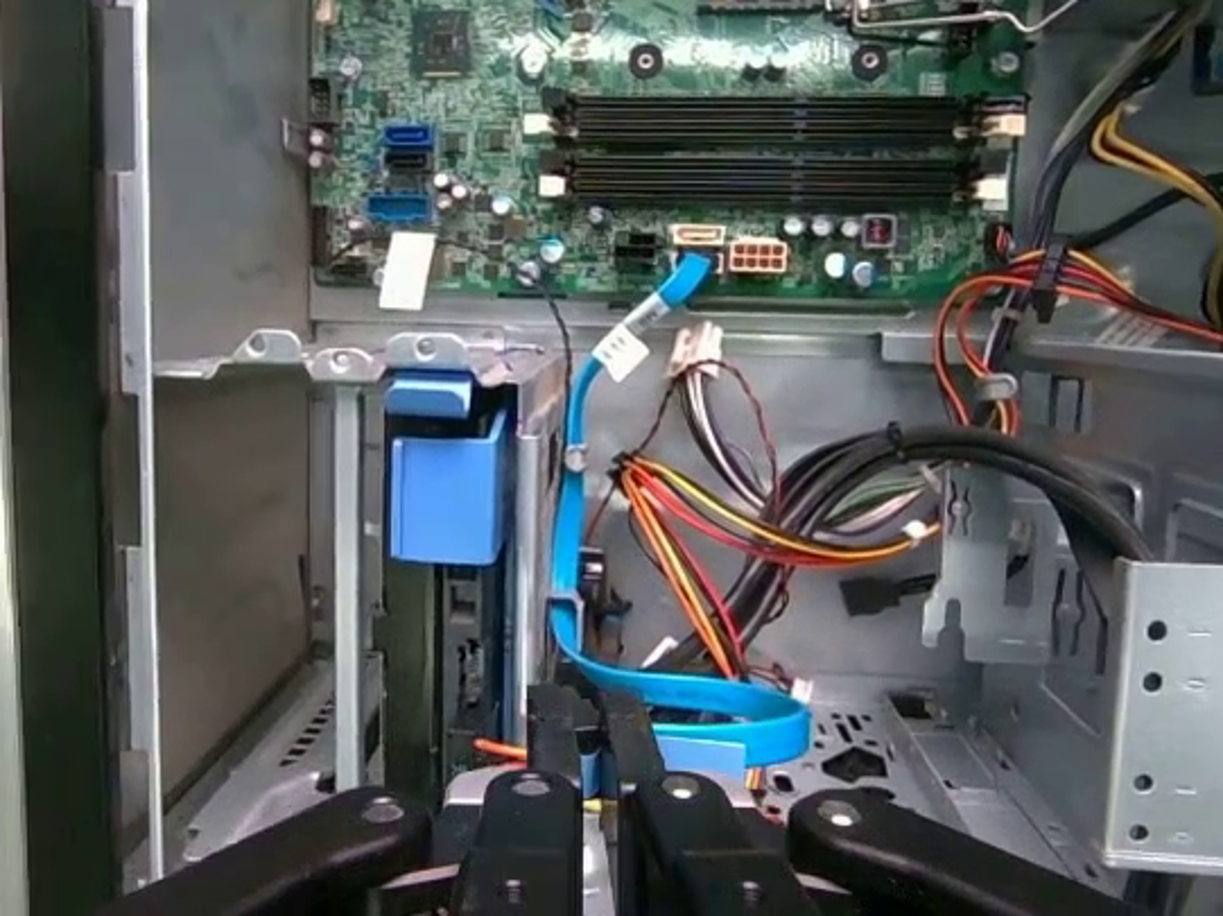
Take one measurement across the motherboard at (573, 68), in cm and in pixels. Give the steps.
Actual size ≈ 24.0 cm
Endpoints: (313, 68), (1020, 68)
Size in pixels = 1020 − 313 = 707 px
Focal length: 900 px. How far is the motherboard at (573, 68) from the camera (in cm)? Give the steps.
Distance from the camera = focal length × actual size ÷ size in pixels = 900 × 24.0 ÷ 707 = 30.6 cm
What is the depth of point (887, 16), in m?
0.294
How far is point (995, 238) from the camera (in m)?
0.290
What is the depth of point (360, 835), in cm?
10.0
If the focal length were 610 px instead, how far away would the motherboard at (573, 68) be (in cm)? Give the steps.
Distance from the camera = focal length × actual size ÷ size in pixels = 610 × 24.0 ÷ 707 = 20.7 cm
